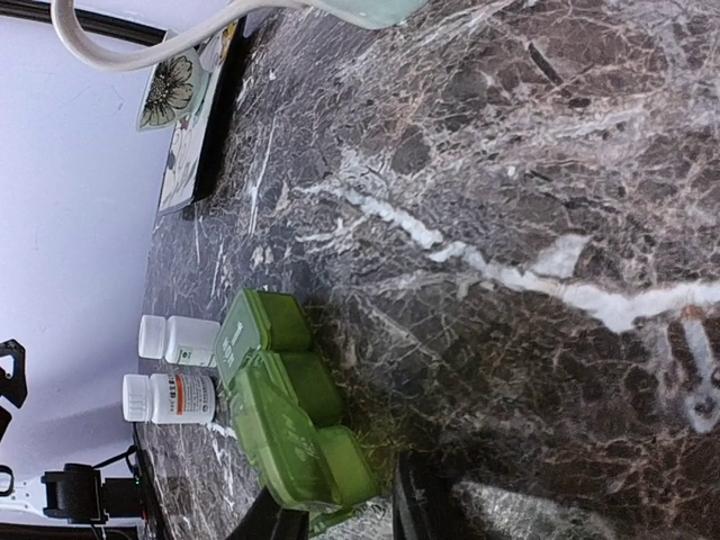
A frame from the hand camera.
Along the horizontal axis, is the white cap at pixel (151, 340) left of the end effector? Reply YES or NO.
YES
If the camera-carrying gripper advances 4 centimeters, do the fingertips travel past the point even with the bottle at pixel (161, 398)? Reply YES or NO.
NO
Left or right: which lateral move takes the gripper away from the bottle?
right
